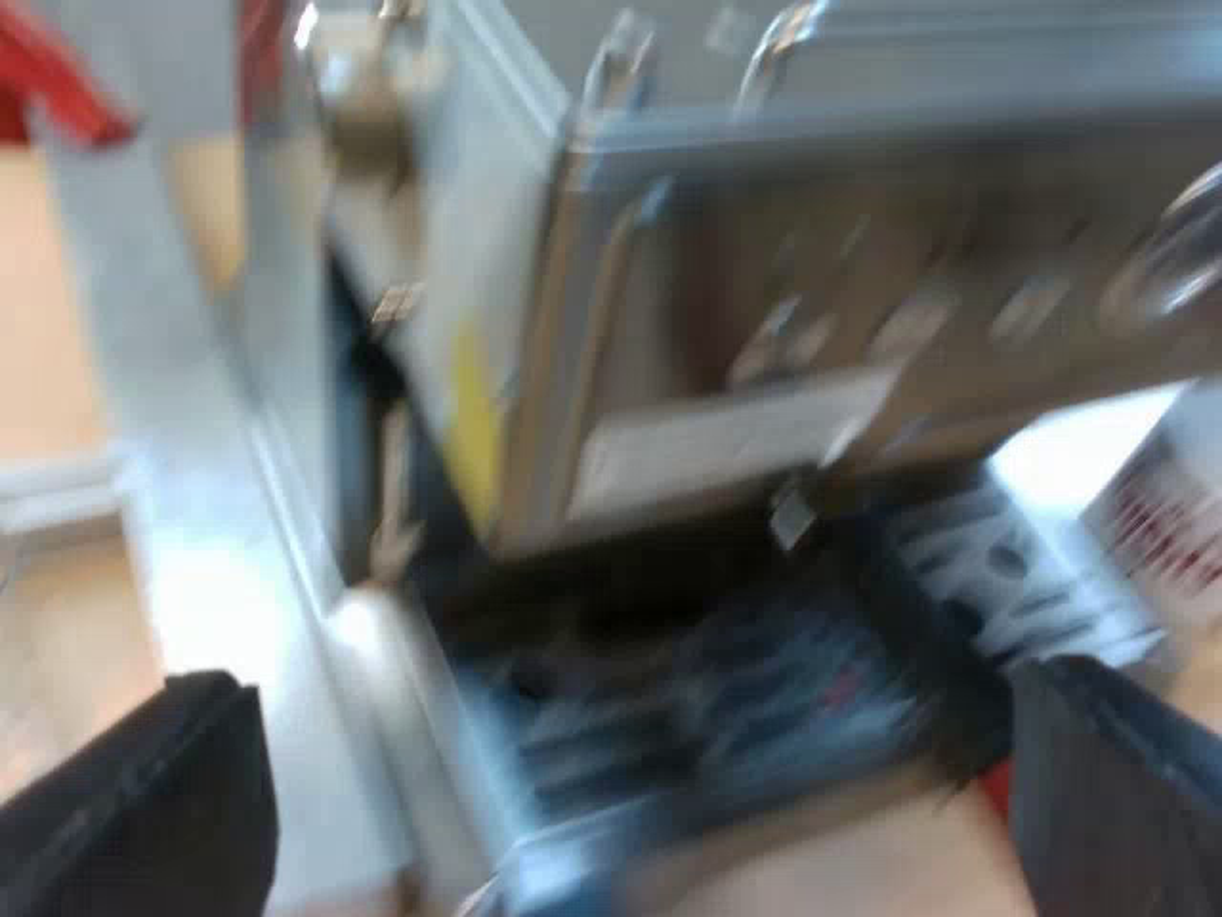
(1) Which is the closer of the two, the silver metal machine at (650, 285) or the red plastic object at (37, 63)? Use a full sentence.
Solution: When the silver metal machine at (650, 285) and the red plastic object at (37, 63) are compared by distance to the camera, the closer is the silver metal machine.
